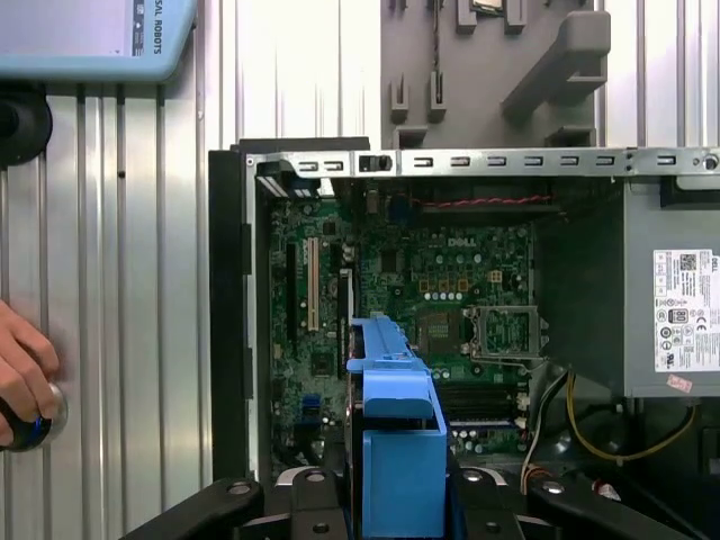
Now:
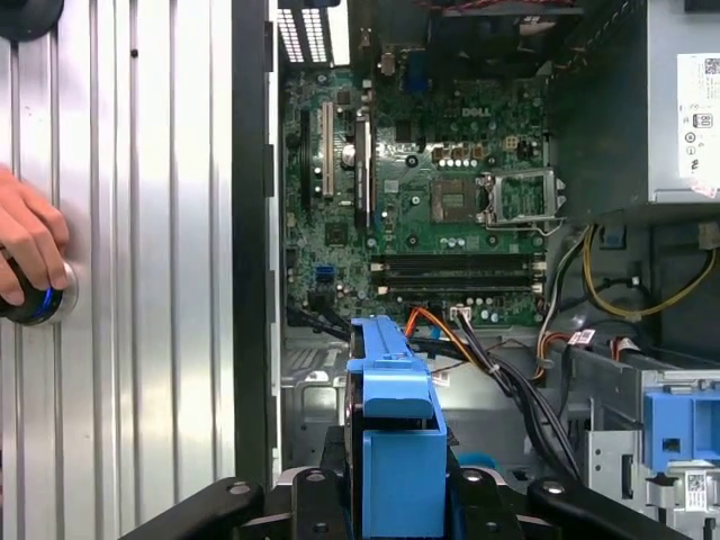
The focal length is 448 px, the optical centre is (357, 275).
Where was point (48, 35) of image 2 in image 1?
[37, 159]
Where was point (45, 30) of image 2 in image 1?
[34, 155]
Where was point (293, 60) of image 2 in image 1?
[277, 195]
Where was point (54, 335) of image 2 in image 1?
[43, 458]
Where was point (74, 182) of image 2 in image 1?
[63, 305]
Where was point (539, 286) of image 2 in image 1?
[523, 422]
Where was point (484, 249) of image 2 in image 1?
[468, 379]
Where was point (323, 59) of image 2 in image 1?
[308, 194]
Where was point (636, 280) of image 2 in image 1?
[620, 408]
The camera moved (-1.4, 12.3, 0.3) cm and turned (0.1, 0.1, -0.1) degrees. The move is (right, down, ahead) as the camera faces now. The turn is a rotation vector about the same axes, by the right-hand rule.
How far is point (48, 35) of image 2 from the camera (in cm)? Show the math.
In image 1: (37, 159)
Lens distortion: small
With the camera's turn undone = (37, 159) rotated by (-0.1, -0.1, 0.1) degrees = (36, 159)
Parallax in y = 159 - 35 = 124 px
Pixels from centre = 159 - 275 = -116 px
Depth = (focal length * move down - pixels from centre * move ahead) / parallax = (448 * 12.3 - (-116) * 0.3) / 124 = (5510.4 - (-34.8)) / 124 = 5545.2 / 124 = 44.7 cm
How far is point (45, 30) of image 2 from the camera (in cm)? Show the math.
In image 1: (34, 155)
Lens distortion: small
With the camera's turn undone = (34, 155) rotated by (-0.1, -0.1, 0.1) degrees = (33, 155)
Parallax in y = 155 - 30 = 125 px
Pixels from centre = 155 - 275 = -120 px
Depth = (focal length * move down - pixels from centre * move ahead) / parallax = (448 * 12.3 - (-120) * 0.3) / 125 = (5510.4 - (-36)) / 125 = 5546.4 / 125 = 44.4 cm
